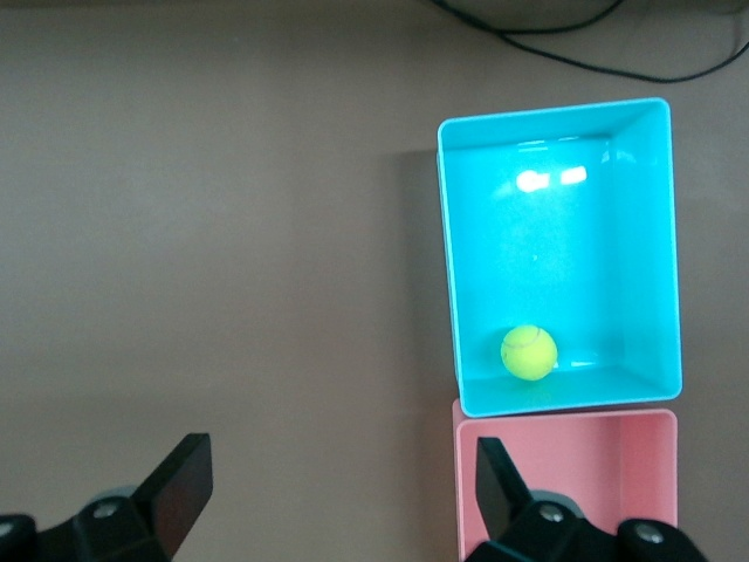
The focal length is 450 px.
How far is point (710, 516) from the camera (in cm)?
59.9
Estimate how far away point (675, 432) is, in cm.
49.7
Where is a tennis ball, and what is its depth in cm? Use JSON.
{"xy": [529, 348], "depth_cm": 55.3}
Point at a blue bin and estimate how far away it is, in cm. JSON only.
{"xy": [559, 228], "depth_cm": 58.0}
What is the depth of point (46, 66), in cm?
57.9
